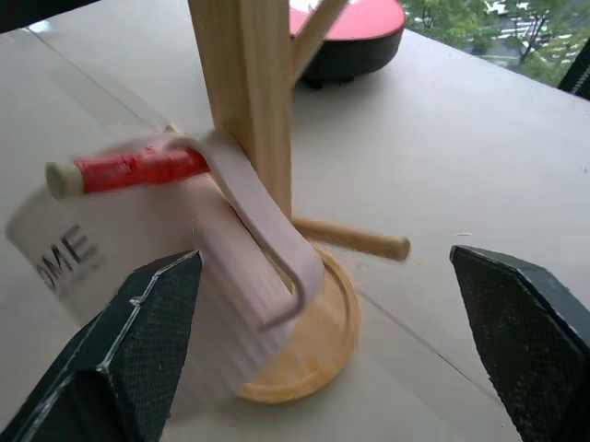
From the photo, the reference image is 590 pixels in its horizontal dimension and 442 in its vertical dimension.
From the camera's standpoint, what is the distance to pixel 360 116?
0.41 m

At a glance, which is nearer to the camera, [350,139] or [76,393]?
[76,393]

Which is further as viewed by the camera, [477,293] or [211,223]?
[211,223]

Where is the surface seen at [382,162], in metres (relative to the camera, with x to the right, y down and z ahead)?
(0.093, -0.059, 0.368)

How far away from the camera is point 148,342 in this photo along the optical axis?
0.07 m

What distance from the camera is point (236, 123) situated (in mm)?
127

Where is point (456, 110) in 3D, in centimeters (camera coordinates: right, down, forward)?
(19.5, -12.9, 42.2)

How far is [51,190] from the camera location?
9.9 cm

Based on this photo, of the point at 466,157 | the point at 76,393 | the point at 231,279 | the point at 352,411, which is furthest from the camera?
the point at 466,157

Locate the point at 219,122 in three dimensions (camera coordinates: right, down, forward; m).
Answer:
(-0.025, -0.036, 0.131)

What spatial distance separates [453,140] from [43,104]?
0.47m

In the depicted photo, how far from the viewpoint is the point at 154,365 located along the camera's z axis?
70 millimetres

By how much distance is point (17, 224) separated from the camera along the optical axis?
0.15m

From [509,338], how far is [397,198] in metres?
0.27

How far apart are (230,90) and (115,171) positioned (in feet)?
0.14

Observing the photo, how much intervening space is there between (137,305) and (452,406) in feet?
0.76

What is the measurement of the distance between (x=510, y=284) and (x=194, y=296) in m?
0.07

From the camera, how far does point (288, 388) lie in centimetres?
22.8

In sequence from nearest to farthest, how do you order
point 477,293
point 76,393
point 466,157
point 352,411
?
point 76,393, point 477,293, point 352,411, point 466,157

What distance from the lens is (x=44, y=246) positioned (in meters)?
0.15

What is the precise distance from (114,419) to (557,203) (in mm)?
396

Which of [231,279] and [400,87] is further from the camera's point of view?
[400,87]

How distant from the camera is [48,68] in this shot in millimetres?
472
